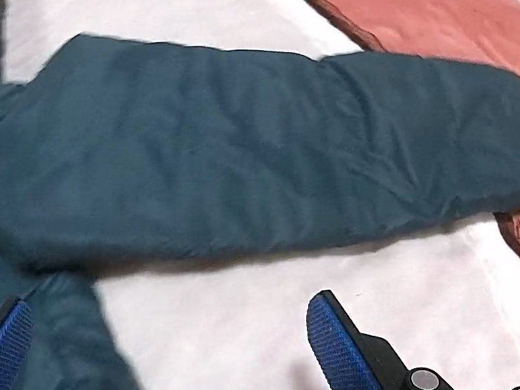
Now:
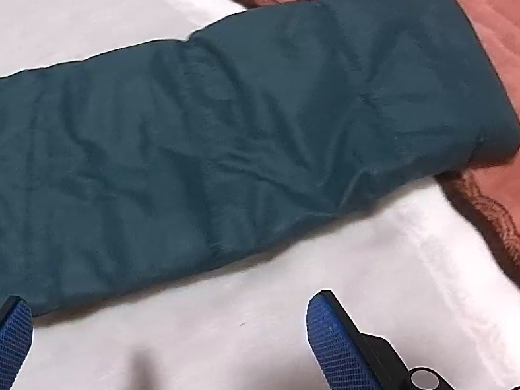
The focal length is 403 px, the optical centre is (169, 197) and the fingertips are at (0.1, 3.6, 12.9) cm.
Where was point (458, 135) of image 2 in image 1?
[519, 186]
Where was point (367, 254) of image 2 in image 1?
[445, 260]
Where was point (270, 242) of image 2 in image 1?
[386, 233]
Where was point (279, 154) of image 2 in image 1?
[392, 168]
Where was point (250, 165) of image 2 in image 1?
[370, 172]
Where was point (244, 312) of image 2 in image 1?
[355, 287]
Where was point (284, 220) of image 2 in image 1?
[397, 219]
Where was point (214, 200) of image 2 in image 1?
[344, 192]
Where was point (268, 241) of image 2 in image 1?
[384, 232]
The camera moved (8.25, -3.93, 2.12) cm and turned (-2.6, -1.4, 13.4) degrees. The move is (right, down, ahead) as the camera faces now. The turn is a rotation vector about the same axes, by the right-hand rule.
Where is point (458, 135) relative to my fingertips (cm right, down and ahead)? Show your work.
Match in image 1: (519, 186)
Lens distortion: too large to triangulate
Depth by eye ≈ 17.3 cm
Right of the camera ≈ 15.5 cm
Down from the camera ≈ -3.3 cm
Offset = (right, down, depth) - fingertips = (15.5, -3.3, 17.3) - (0.1, 3.6, 12.9) = (15.4, -6.9, 4.4) cm
If I closed now, would that point be between the fingertips? no
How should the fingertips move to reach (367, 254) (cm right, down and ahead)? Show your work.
Match in image 1: (445, 260)
Lens distortion: too large to triangulate
Depth by eye ≈ 17.6 cm
Right of the camera ≈ 9.6 cm
Down from the camera ≈ 2.8 cm
Offset = (right, down, depth) - fingertips = (9.6, 2.8, 17.6) - (0.1, 3.6, 12.9) = (9.5, -0.8, 4.7) cm
If I closed now, would that point be between the fingertips? no
